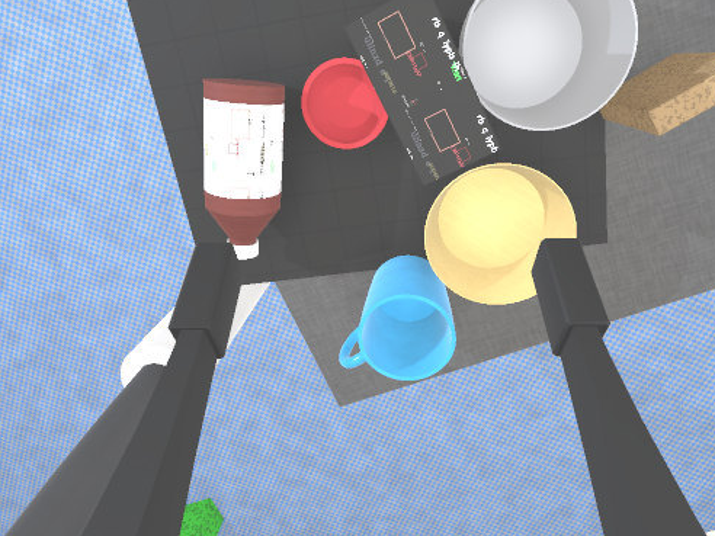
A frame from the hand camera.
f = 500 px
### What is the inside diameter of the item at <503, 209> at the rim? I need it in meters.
0.13 meters

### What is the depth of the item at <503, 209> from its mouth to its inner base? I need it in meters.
0.05 meters

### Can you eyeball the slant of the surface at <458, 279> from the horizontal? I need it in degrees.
75°

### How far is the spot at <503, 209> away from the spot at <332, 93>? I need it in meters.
0.20 meters

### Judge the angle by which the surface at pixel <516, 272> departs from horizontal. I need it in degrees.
73°

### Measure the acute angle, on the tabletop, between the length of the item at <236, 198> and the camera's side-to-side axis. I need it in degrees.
85°

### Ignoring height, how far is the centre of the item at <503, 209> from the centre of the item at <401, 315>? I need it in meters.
0.11 meters

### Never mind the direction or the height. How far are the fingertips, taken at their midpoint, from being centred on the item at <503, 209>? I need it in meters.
0.13 meters

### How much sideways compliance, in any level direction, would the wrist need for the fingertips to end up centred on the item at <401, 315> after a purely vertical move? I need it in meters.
0.18 meters

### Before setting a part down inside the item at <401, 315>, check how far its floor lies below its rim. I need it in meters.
0.09 meters

